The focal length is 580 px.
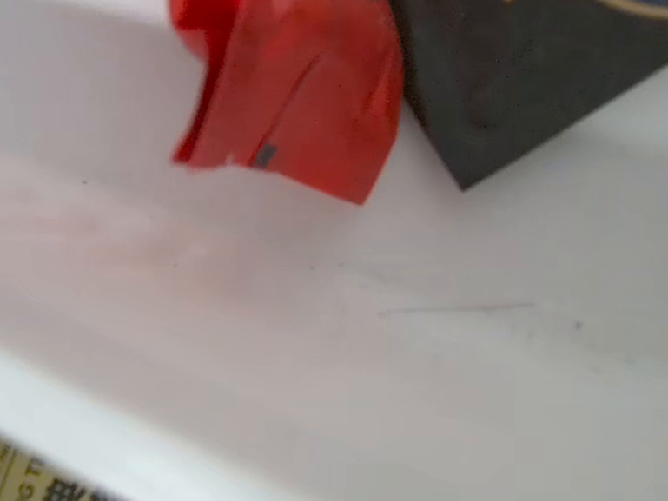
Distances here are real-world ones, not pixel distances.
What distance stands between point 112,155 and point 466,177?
0.218 feet

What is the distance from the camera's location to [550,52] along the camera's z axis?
0.096m

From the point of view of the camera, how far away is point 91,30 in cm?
11.2

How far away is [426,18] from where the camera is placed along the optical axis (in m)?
0.098

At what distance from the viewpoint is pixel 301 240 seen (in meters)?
0.104

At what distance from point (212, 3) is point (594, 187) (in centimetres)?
7.1

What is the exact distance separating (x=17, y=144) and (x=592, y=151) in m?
0.108

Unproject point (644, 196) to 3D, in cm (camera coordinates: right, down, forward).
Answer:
(4.8, -0.8, 9.9)

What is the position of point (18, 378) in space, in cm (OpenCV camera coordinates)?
(-2.4, 0.9, 4.2)

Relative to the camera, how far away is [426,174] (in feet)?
0.336

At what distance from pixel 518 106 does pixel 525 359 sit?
0.123 feet

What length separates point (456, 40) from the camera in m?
0.097

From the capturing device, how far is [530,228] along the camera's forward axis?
0.329ft

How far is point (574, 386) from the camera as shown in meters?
0.099

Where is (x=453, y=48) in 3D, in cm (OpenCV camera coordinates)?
(1.9, -3.1, 9.7)

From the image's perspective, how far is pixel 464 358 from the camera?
0.101 m
